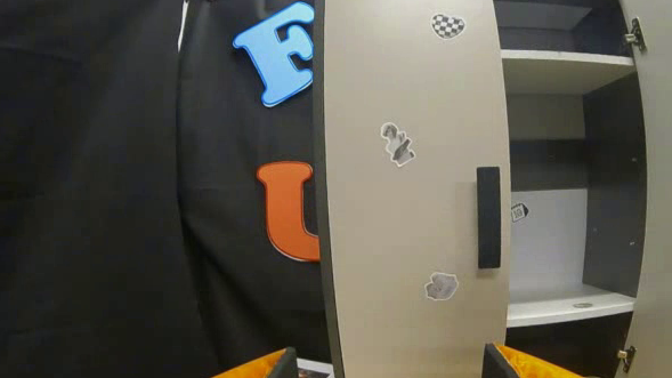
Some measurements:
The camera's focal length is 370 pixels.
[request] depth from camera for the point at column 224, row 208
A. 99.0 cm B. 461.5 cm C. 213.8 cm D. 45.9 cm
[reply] A
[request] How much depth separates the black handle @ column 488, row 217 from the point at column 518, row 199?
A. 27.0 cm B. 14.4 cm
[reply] A
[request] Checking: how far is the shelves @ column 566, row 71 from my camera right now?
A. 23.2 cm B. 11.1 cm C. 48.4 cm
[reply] C
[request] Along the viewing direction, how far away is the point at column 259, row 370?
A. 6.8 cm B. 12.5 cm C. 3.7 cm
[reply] B
